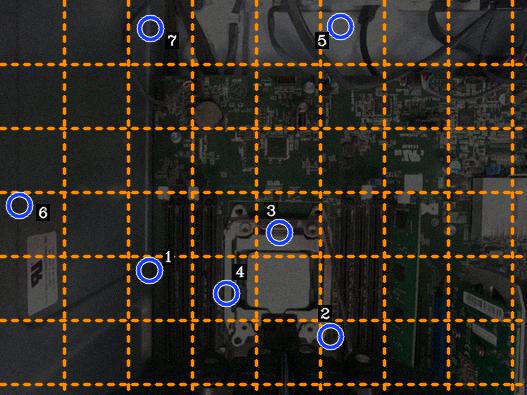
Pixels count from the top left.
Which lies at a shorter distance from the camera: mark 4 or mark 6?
mark 6
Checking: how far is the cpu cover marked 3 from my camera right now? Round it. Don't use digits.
twenty-three centimetres
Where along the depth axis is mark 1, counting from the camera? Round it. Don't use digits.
twenty-three centimetres
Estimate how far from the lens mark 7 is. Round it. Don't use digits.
twenty-three centimetres
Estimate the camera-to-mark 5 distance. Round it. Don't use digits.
twenty-four centimetres
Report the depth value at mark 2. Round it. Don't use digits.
twenty-three centimetres
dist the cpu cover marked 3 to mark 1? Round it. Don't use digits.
ten centimetres
